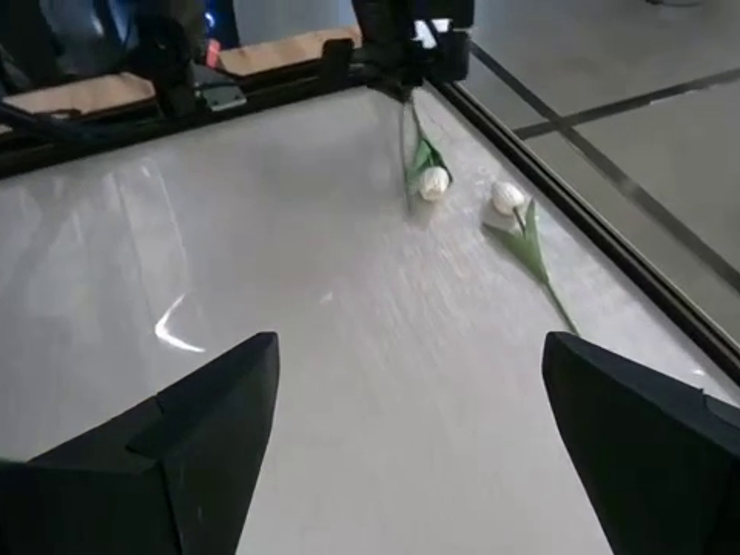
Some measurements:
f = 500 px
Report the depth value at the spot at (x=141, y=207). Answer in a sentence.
The image puts the spot at (x=141, y=207) at a depth of 62.9 centimeters.
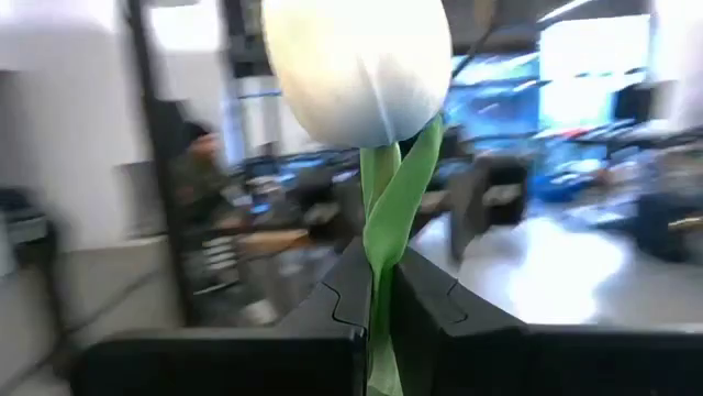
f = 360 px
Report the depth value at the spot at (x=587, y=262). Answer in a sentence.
The image puts the spot at (x=587, y=262) at a depth of 306.9 centimeters.
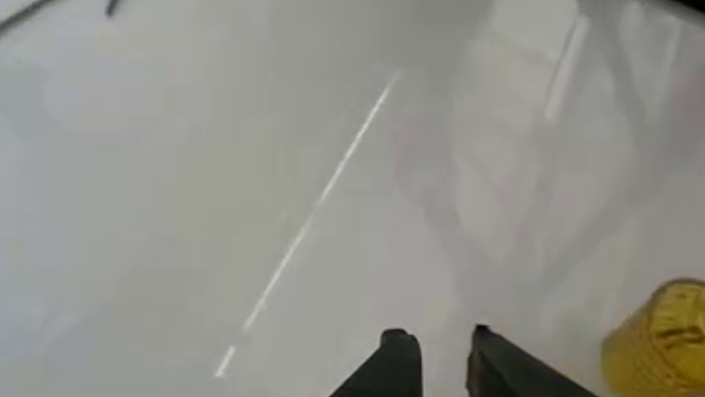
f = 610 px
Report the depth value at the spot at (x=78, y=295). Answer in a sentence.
The image puts the spot at (x=78, y=295) at a depth of 38.7 centimeters.
